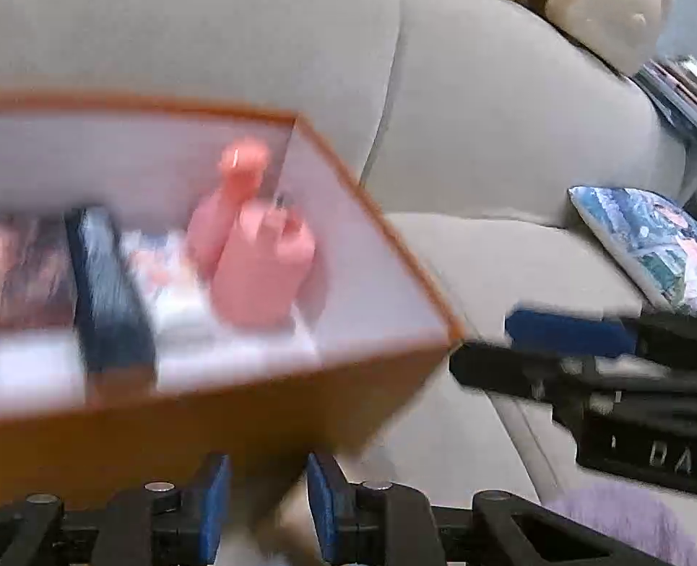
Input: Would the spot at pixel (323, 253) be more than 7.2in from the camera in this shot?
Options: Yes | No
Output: Yes
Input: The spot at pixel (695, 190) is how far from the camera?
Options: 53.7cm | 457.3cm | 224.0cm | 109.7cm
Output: 109.7cm
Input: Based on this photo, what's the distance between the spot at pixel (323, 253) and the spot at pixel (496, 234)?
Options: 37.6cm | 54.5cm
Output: 37.6cm
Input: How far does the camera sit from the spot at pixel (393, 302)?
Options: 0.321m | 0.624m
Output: 0.321m
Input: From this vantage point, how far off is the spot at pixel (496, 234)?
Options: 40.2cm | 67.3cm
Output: 67.3cm
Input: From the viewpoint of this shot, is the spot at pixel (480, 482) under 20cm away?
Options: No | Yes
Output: No
